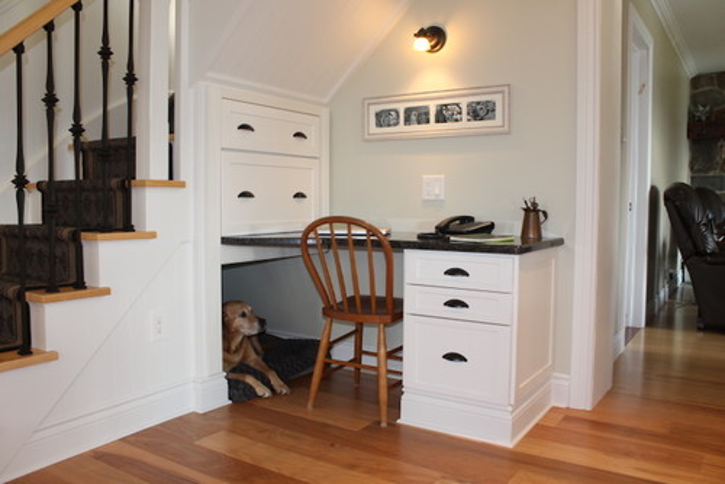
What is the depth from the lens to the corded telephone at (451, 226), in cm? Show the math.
Opposite edges: (417, 235), (494, 226)
True span across the view ≈ 33.8 cm
Span in the image = √((494 - 417)² + (235 - 226)²) = 78 px
Focal length ≈ 620 px
Depth = focal length · true span / span in the image = 620 · 33.8 / 78 = 268.7 cm
